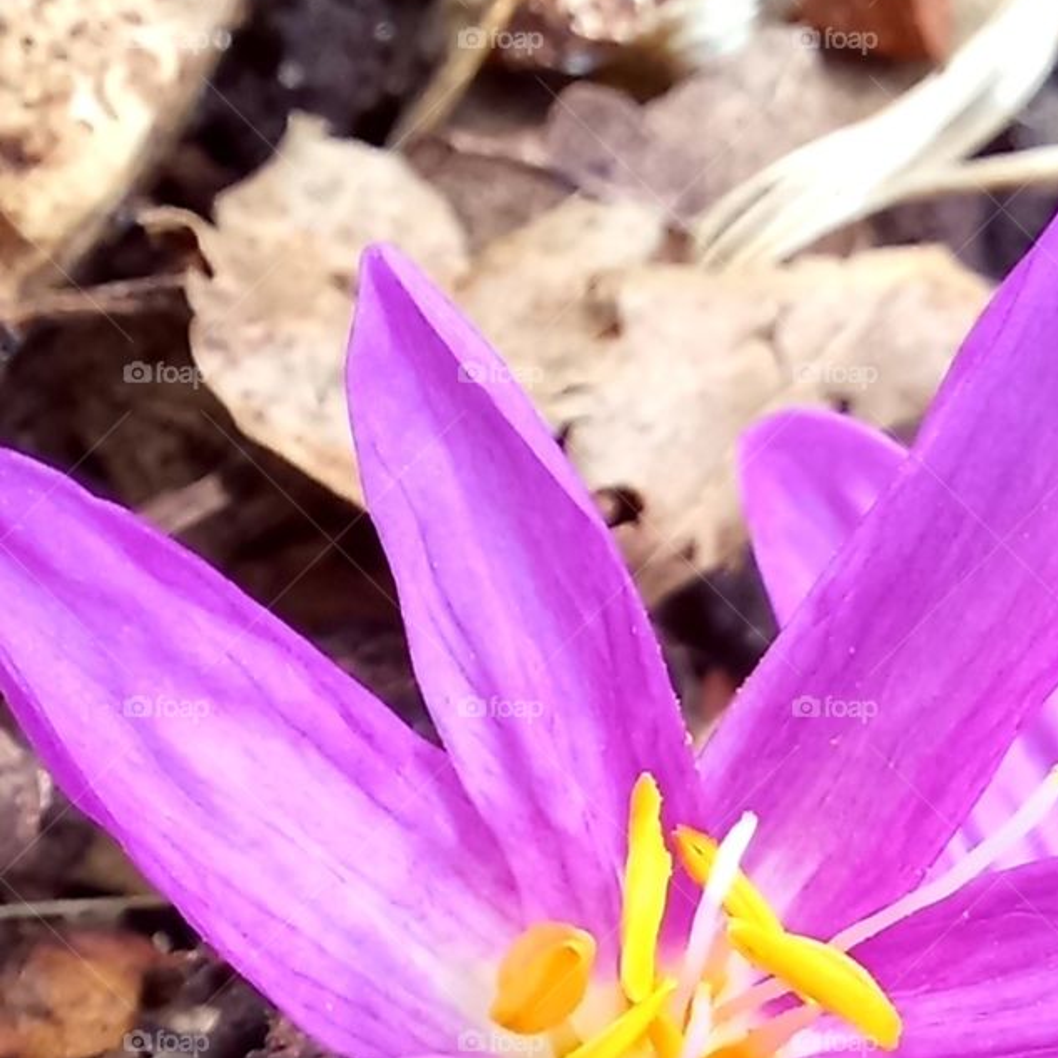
What's the as-the-crow-flies distance from the magenta petal at (x=1045, y=468) to the cracked dry leaf at (x=567, y=333)? Use centimeters. Use a full sentence.
The 3D distance between the magenta petal at (x=1045, y=468) and the cracked dry leaf at (x=567, y=333) comes to 5.1cm.
At what distance from the camera does the magenta petal at (x=1045, y=468) appear? Use centimeters. Use a full sentence.
The depth of the magenta petal at (x=1045, y=468) is 13.7cm.
Estimate how far the point at (x=490, y=971) lies from the point at (x=485, y=517) in the physical scene. Use centimeters. Tell me briefly.
Straight-line distance, the point at (x=485, y=517) to the point at (x=490, y=971): 2.0cm.
Please tell me the depth of the cracked dry leaf at (x=567, y=333) as seen from the camera. Use centimeters. Use a full sentence.
From where the picture was taken, the cracked dry leaf at (x=567, y=333) is about 18.0cm away.
